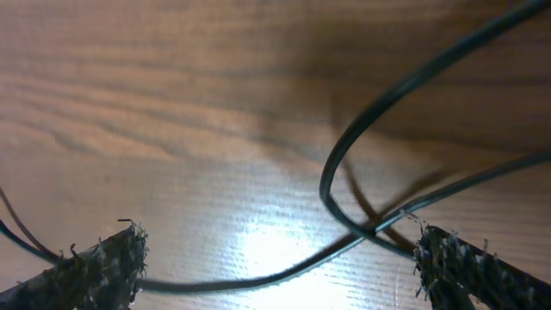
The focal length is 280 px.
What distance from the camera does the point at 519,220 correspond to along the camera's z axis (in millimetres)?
129

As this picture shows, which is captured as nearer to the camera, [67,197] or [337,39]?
[337,39]

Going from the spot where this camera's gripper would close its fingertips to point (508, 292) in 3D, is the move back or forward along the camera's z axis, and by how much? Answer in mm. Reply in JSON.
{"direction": "back", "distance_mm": 36}

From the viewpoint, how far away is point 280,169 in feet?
0.517

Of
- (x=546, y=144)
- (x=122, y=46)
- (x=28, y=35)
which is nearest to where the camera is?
(x=546, y=144)

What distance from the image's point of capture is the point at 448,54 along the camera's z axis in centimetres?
13.1

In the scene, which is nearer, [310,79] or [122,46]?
[310,79]

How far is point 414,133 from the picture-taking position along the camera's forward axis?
0.138 meters

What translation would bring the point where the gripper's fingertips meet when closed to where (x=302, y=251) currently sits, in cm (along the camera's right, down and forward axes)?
(1.7, 2.1, 6.4)

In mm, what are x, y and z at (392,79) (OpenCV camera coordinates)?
(59, -37, 138)

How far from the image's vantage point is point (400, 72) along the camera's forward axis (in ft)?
0.449

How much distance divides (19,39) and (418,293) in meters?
0.309

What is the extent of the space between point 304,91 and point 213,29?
2.56 inches

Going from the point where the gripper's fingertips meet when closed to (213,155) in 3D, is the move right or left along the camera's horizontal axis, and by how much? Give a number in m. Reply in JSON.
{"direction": "left", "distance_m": 0.036}

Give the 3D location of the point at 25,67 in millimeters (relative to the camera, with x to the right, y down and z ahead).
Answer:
(-182, -63, 203)

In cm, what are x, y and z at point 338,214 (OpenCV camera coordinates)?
(3.6, 3.3, 15.1)

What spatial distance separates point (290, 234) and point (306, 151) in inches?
1.92

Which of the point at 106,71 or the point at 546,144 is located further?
the point at 106,71

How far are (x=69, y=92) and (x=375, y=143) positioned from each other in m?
0.206

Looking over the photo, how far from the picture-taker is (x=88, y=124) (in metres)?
0.192

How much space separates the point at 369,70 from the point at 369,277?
0.109 m

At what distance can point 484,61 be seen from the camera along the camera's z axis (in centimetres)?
12.7

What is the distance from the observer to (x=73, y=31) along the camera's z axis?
0.619 feet

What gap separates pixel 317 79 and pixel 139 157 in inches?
4.88

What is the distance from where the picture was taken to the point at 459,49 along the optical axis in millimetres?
129

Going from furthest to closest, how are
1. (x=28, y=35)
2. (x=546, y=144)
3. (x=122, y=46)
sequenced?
(x=28, y=35)
(x=122, y=46)
(x=546, y=144)

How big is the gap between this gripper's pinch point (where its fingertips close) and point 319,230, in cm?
6.6
